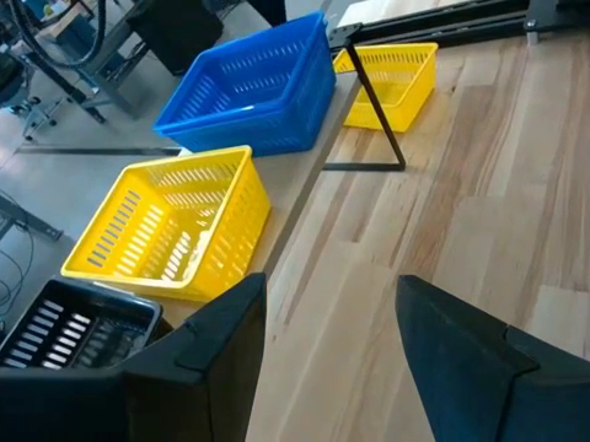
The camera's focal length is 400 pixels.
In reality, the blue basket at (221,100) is 0.167 metres wide.
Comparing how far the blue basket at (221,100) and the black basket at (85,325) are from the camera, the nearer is the black basket.
